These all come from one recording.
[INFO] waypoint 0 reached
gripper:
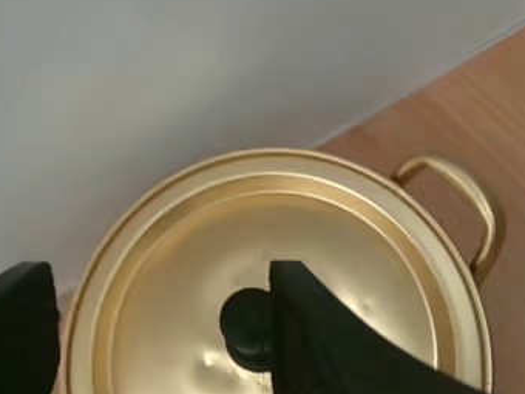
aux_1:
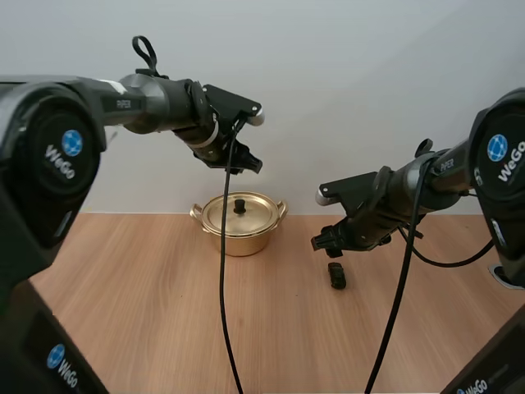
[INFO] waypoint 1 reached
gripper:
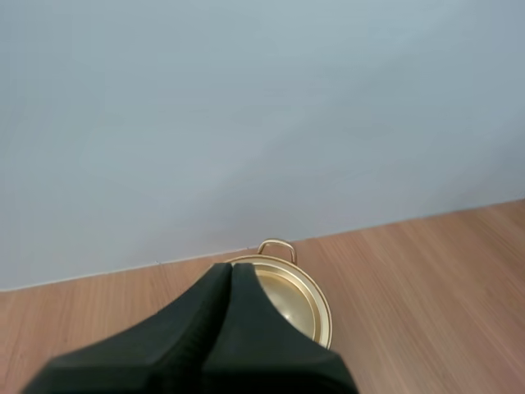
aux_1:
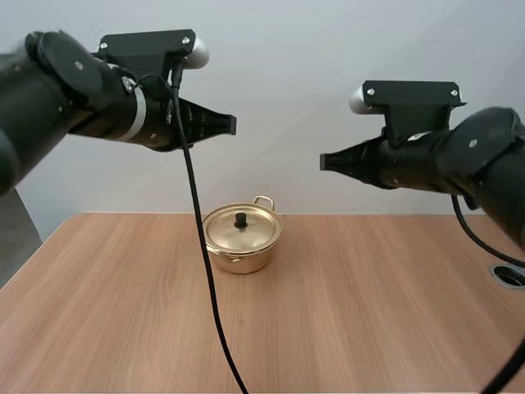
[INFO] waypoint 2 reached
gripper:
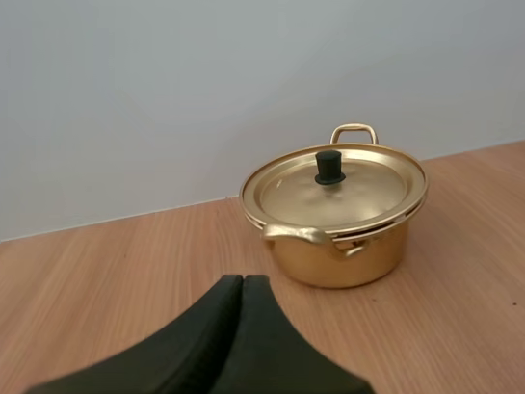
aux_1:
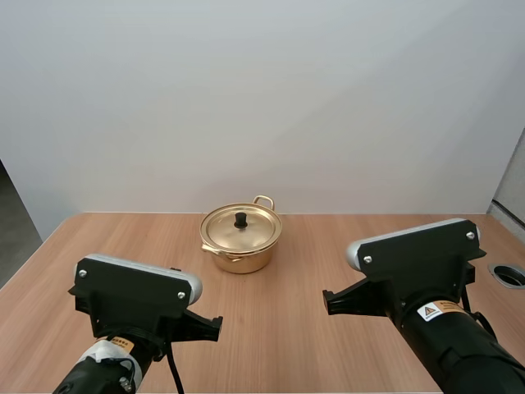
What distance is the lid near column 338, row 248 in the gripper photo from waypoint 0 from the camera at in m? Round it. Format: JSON {"estimate_m": 0.26}
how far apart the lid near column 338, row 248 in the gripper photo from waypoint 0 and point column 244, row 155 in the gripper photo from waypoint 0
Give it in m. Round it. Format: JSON {"estimate_m": 0.06}
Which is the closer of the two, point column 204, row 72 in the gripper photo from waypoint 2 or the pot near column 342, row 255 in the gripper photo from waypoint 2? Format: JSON {"estimate": "pot near column 342, row 255 in the gripper photo from waypoint 2"}
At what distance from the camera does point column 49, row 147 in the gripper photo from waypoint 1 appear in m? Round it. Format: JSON {"estimate_m": 0.32}
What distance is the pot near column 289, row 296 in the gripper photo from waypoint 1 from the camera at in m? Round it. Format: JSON {"estimate_m": 0.39}
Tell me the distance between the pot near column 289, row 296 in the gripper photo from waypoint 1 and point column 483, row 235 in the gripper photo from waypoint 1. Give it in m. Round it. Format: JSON {"estimate_m": 0.43}
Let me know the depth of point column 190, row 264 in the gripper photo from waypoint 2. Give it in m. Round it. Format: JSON {"estimate_m": 0.39}
